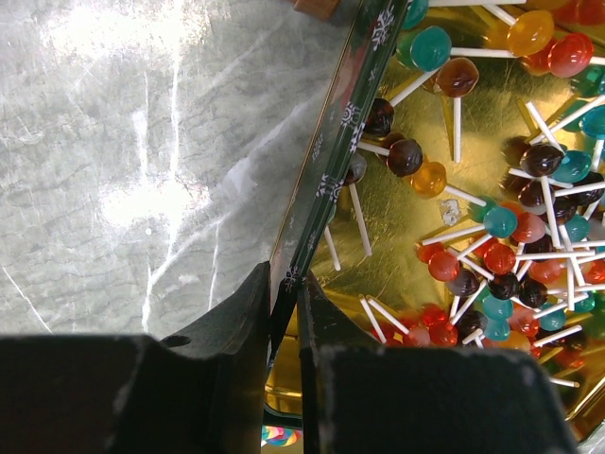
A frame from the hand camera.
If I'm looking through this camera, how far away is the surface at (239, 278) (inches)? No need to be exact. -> It's about 7 in away.
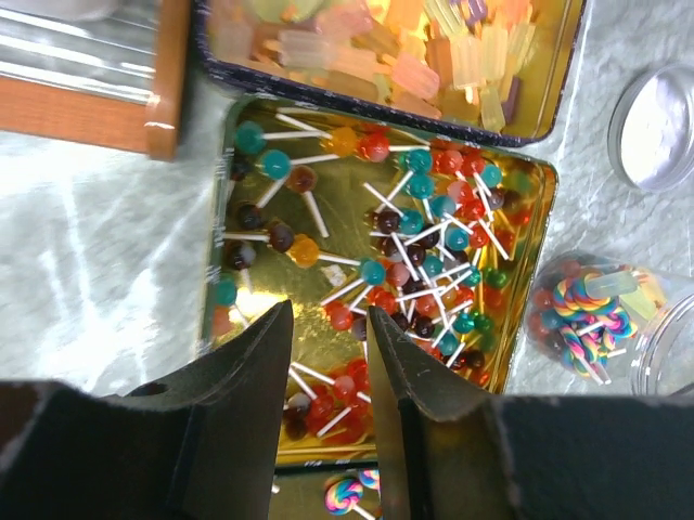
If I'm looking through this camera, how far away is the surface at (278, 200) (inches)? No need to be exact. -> It's about 9 in away.
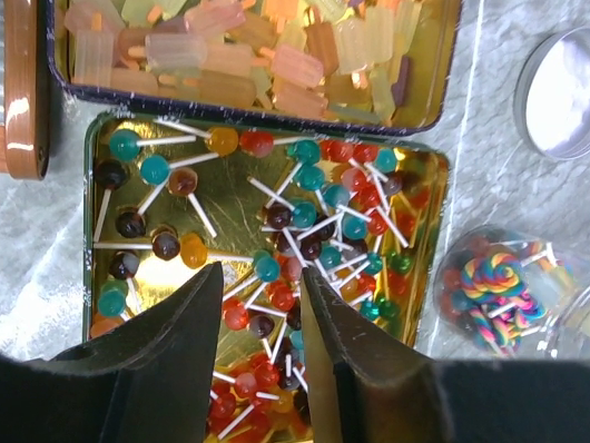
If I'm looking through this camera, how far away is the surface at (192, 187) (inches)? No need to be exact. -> It's about 8 in away.
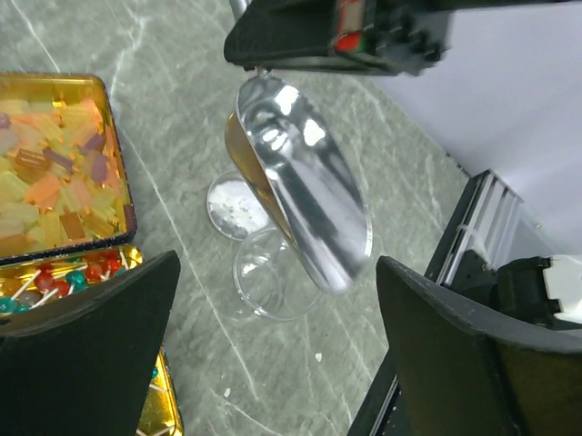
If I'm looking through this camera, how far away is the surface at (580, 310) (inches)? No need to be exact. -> It's about 13 in away.
